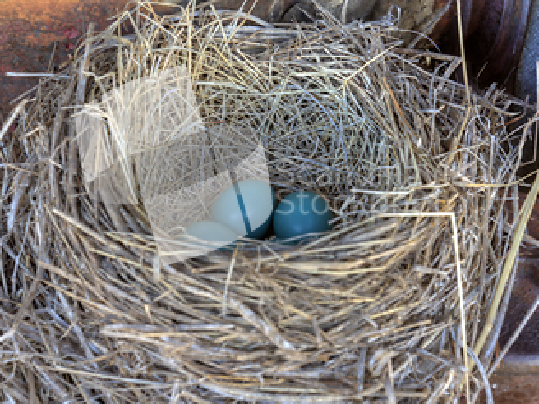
viewer distance to the pale blue egg at column 245, row 207 (millimeters) ... 363
farther of the spot at column 424, row 385 and the spot at column 490, row 17 ... spot at column 490, row 17
farther one between the spot at column 186, row 142 and the spot at column 426, row 396 ... spot at column 186, row 142
